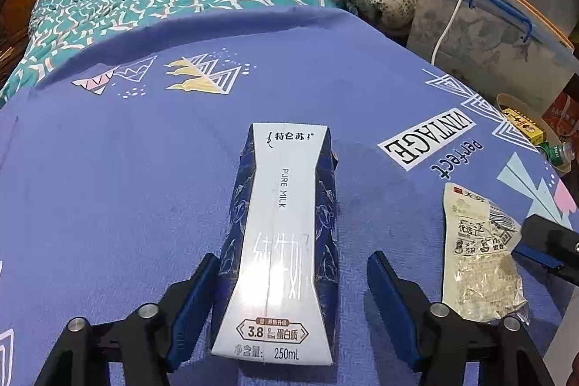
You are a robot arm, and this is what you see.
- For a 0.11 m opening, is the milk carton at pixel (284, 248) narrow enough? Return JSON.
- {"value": true}
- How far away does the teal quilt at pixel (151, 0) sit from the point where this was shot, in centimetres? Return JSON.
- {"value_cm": 60.0}
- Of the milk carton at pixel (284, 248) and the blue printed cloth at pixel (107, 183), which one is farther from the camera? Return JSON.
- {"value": "blue printed cloth"}
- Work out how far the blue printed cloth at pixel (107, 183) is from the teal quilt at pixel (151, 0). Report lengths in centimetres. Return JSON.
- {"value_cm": 81.5}
